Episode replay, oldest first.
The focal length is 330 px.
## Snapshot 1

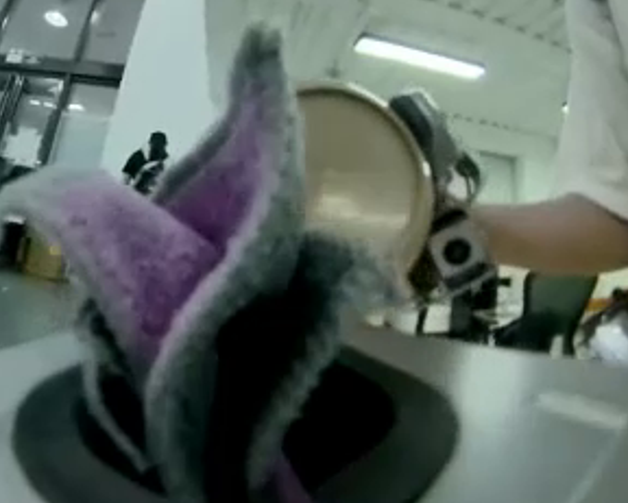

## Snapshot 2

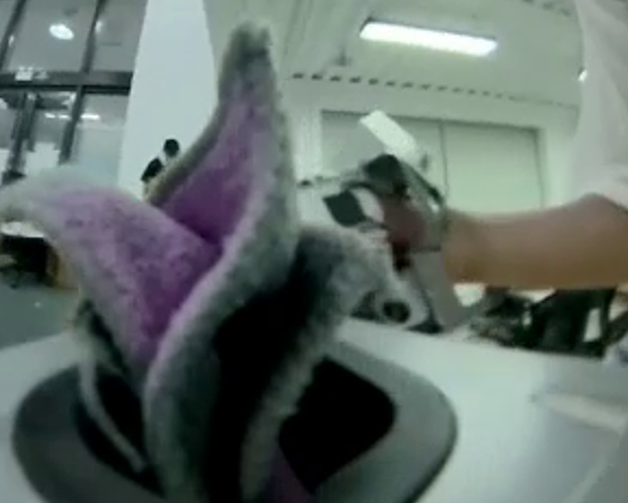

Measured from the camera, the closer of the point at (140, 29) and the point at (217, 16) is the point at (217, 16).
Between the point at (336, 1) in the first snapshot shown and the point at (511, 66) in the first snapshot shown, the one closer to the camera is the point at (336, 1) in the first snapshot shown.
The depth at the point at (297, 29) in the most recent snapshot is 8.8 feet.
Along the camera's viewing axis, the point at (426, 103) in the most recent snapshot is 13.9 feet out.
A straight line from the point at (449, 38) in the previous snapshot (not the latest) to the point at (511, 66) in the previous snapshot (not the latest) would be 3.6 feet long.
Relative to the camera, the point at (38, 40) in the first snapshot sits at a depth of 9.8 feet.
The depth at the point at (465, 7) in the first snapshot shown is 7.2 feet.
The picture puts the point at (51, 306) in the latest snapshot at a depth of 6.9 feet.
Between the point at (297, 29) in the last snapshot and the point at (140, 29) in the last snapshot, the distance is 8.8 feet.
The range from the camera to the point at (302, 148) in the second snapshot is 12.8 feet.
